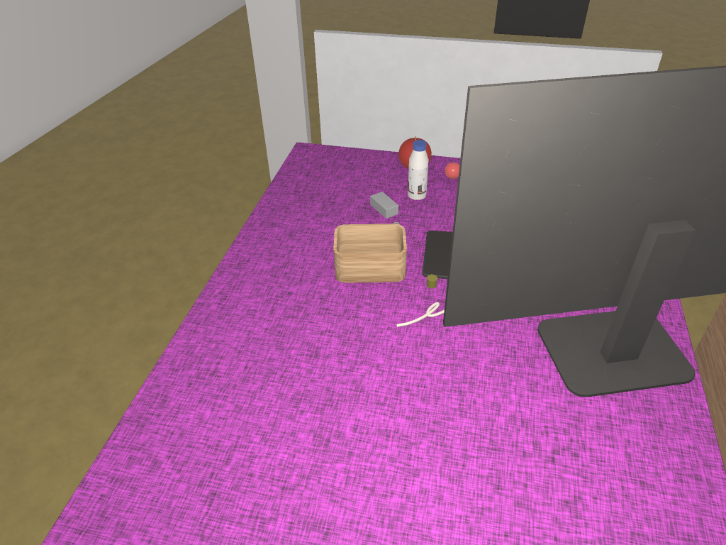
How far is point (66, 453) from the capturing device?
1610 millimetres

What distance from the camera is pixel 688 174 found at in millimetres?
765

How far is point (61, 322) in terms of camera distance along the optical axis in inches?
78.55

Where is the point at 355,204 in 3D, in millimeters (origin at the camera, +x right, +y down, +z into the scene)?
(-17, -160, 1352)

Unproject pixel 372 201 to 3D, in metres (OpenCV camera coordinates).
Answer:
(0.022, -0.164, 1.331)

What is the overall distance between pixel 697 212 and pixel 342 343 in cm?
58.7

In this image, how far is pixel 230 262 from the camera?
1.198 m

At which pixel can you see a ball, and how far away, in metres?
[452, 170], 1.398 metres

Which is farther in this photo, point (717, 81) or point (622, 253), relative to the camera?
point (622, 253)

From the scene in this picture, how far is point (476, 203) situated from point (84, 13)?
3.180 meters

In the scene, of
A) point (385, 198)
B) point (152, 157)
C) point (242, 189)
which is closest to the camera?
point (385, 198)

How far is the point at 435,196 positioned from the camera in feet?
4.489

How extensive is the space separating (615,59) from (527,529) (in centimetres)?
123.7

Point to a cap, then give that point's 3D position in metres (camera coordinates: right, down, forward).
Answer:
(432, 281), at (0.133, 0.017, 1.116)

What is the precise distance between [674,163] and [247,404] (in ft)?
2.325

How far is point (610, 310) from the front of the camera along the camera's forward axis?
1076mm

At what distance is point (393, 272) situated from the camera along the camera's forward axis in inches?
44.45

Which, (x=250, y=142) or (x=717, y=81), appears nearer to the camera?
(x=717, y=81)

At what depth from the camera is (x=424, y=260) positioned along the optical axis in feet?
3.878
